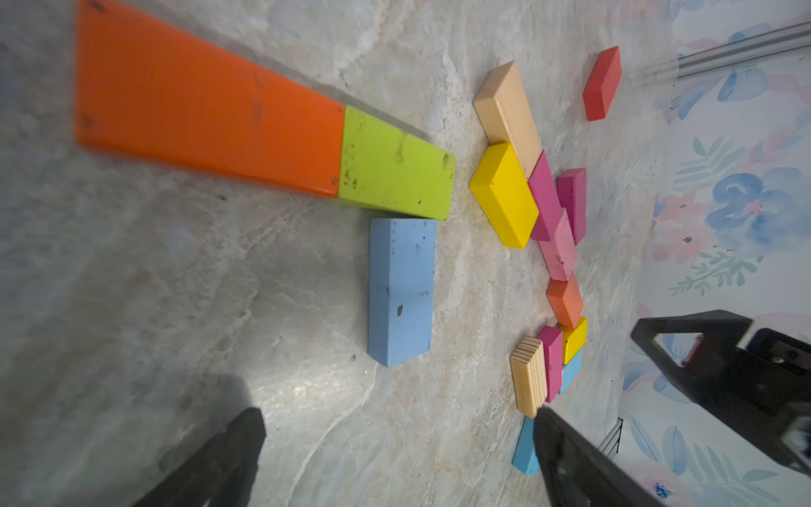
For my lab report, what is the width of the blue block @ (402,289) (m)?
My estimate is 0.030 meters.
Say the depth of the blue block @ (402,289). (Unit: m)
0.119 meters, roughly.
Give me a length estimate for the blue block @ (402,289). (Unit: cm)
My estimate is 5.9 centimeters.
